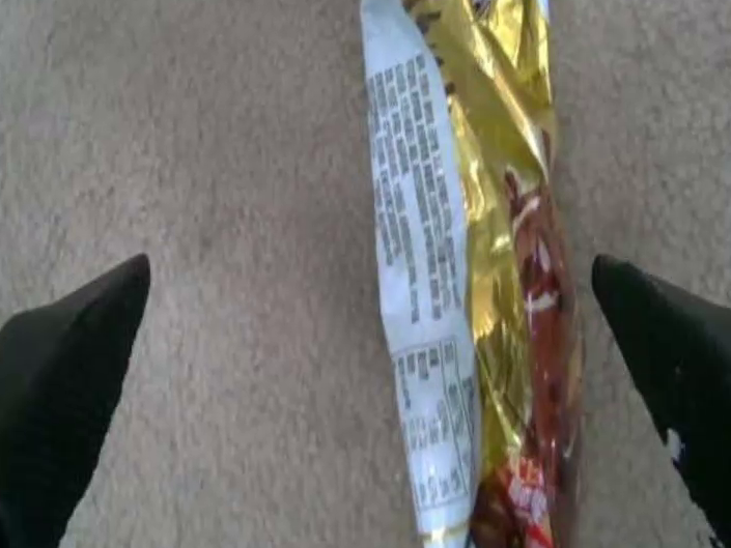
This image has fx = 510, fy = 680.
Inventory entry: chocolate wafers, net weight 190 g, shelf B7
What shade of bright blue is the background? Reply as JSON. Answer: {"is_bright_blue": false, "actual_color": "greyish brown"}
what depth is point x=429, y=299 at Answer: 5.7 in.
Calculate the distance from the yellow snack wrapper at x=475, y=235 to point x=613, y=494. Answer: 2.9 in.
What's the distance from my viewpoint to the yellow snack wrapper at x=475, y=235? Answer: 5.4 in.
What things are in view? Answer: A shiny printed wrapper, a speckled surface under it, and two black gripper fingers are in view.
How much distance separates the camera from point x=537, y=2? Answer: 5.0 in.
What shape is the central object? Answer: It is long and narrow, like a strip.
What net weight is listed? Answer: The listed net weight is 190 g.
